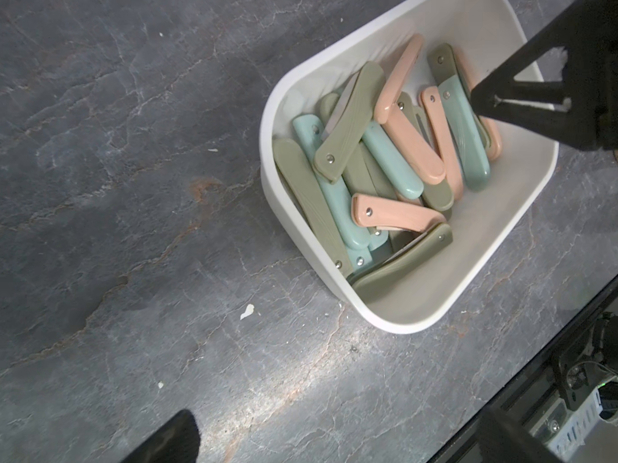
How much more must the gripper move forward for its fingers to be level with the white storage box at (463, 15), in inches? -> 9.6
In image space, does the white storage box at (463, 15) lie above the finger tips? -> yes
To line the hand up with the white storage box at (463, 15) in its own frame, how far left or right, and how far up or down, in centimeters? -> right 10.6, then up 14.2
